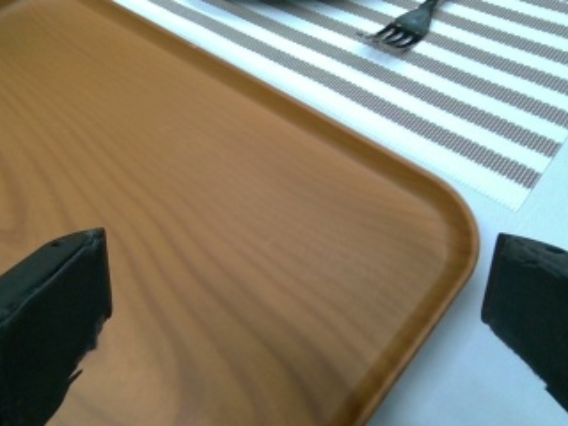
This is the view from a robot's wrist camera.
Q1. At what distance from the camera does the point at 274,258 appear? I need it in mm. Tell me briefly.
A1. Roughly 166 millimeters.

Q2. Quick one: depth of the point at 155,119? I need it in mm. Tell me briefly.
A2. Maybe 214 millimeters.

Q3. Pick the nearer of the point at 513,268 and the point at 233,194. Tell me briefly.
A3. The point at 513,268 is nearer the lens.

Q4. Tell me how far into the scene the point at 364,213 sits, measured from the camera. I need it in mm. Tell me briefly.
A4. 175 millimeters or so.

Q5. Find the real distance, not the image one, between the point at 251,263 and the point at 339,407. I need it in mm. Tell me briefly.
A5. Roughly 64 millimeters.

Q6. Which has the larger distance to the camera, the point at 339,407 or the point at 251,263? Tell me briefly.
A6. The point at 251,263 is the farther one.

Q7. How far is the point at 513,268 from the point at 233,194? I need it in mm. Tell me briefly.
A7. roughly 126 millimeters

